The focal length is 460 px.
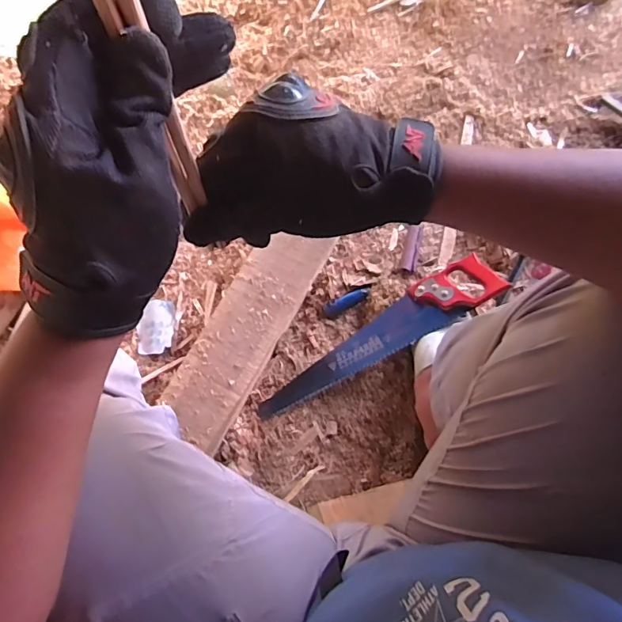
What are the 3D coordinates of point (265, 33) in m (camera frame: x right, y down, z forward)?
(-0.099, -0.602, 1.001)

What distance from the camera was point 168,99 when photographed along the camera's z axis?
0.21 metres

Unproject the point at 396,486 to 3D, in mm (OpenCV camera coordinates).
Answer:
(129, 266, 698)

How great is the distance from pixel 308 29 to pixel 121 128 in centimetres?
97.2

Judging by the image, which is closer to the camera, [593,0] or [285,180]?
[285,180]

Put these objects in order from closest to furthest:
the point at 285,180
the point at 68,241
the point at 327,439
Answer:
the point at 68,241
the point at 285,180
the point at 327,439

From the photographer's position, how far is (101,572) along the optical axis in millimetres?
310

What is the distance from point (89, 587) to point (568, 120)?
109.0 cm

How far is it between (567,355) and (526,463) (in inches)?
3.77

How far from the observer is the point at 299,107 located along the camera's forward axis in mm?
256

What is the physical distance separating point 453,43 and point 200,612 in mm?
1118

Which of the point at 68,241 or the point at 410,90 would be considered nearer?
the point at 68,241

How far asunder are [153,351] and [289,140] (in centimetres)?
66.7

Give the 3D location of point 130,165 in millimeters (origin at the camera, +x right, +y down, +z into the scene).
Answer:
(-79, -64, 202)

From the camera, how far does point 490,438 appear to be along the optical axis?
0.39 metres

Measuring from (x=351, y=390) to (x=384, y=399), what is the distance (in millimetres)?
58

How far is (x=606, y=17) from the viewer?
1036 mm

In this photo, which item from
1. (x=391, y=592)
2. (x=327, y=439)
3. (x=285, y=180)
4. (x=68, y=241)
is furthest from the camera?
(x=327, y=439)

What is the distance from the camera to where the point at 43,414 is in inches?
9.54

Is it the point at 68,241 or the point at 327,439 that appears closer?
the point at 68,241

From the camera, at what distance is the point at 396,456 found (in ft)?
2.55

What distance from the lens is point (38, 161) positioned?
19.0 centimetres

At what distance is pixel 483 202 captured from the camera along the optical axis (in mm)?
278
